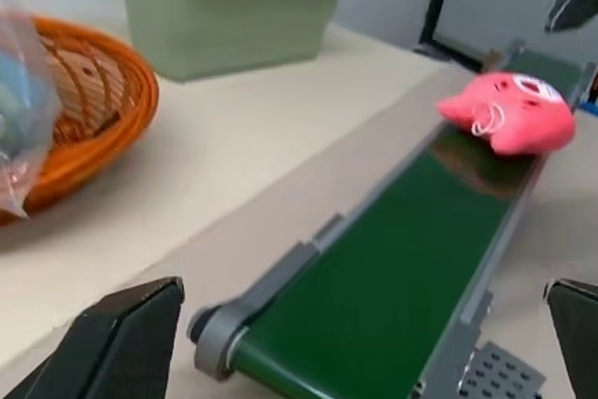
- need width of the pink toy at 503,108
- 8.1 cm
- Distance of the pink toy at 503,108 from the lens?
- 37.6 cm
